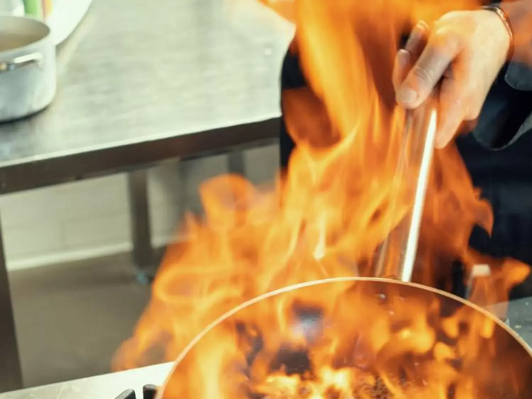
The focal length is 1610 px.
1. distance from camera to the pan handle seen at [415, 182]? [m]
Maybe 1.28 metres.
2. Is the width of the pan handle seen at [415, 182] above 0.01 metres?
Yes
